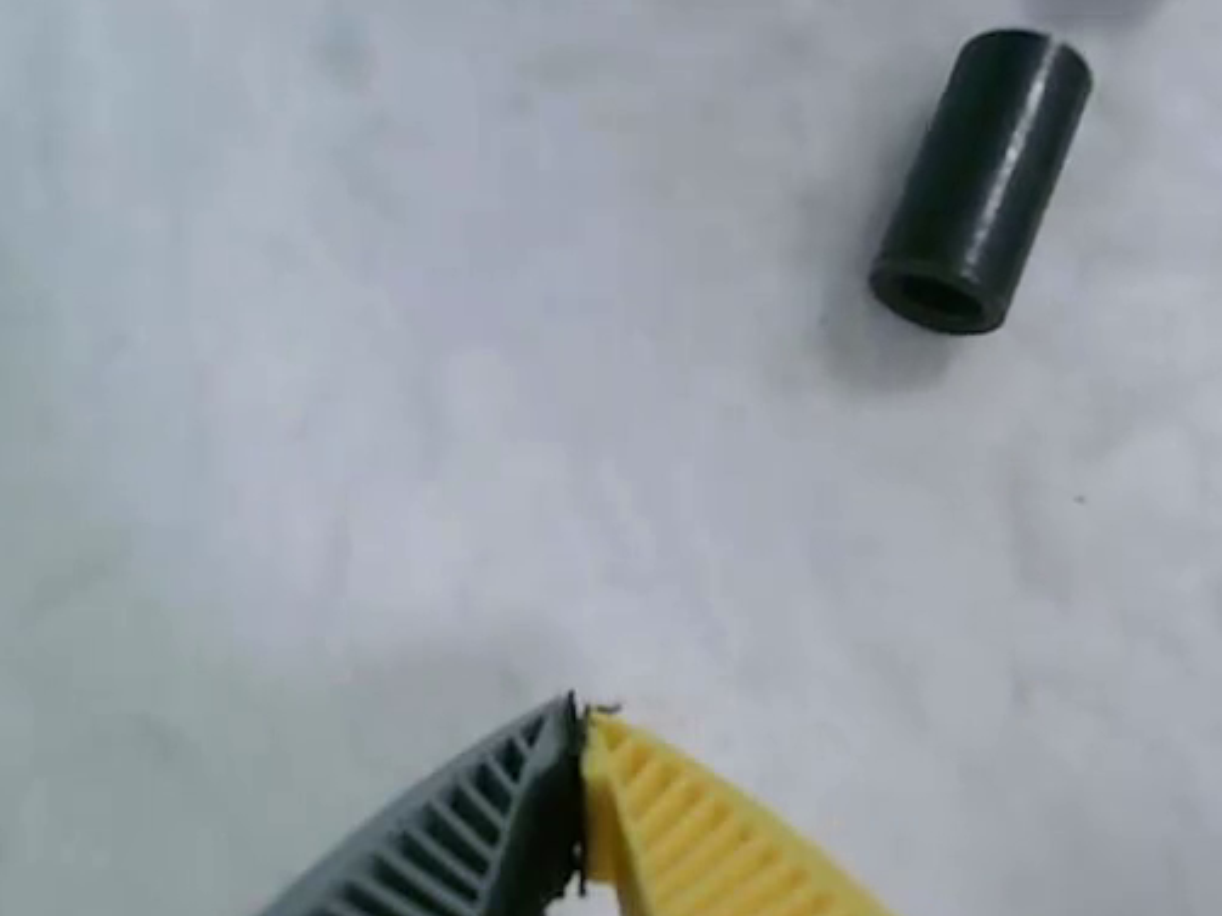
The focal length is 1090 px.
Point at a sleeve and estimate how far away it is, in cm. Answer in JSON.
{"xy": [982, 183], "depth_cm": 13.3}
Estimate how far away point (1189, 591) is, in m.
0.141
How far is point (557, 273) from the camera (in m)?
0.149
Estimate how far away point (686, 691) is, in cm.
14.1
